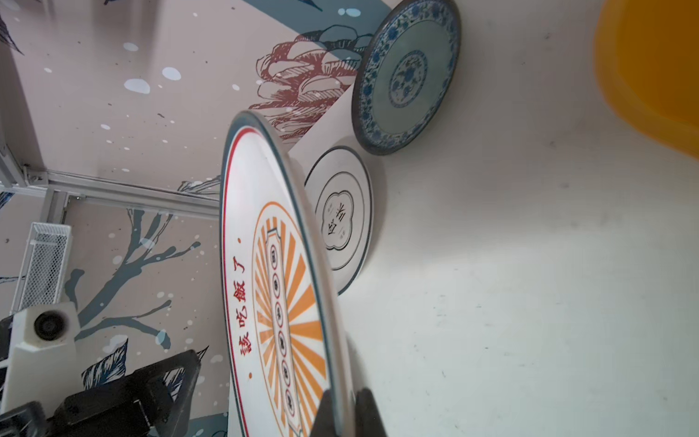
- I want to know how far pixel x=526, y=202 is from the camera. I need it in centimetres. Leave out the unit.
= 21.6
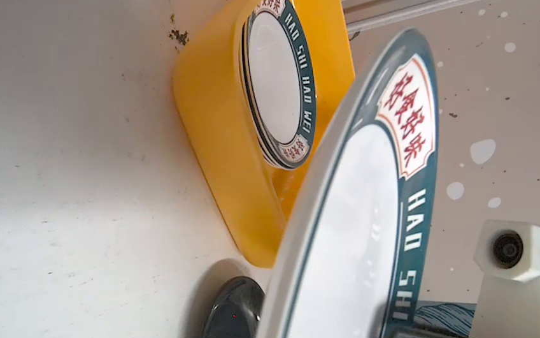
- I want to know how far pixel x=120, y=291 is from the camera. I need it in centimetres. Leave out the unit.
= 27.9
